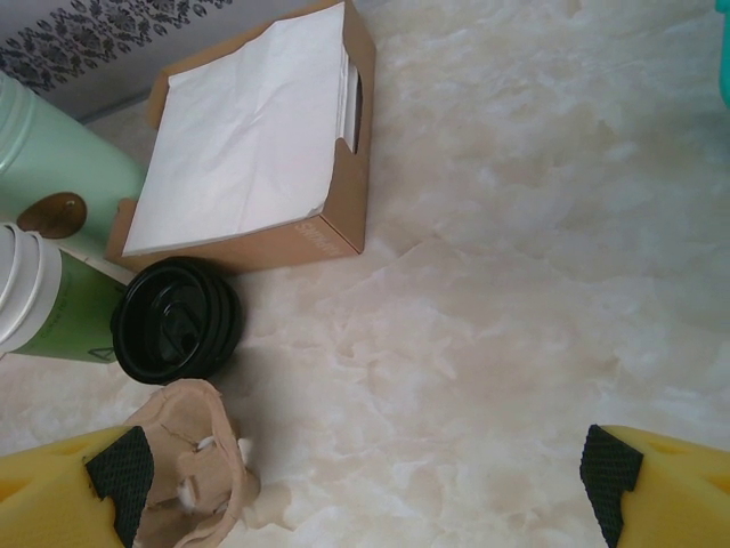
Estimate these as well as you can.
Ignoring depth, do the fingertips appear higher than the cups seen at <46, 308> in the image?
No.

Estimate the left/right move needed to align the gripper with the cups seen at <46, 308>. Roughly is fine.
Roughly 9 inches left for the cups seen at <46, 308>.

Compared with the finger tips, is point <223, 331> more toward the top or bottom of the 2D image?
Point <223, 331> is nearer the top of the 2D image than the finger tips.

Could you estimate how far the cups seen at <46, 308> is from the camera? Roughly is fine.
That's 12 inches.

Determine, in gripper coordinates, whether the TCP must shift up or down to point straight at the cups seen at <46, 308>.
To aim directly at the cups seen at <46, 308>, the end effector must shift, in its own frame, down.

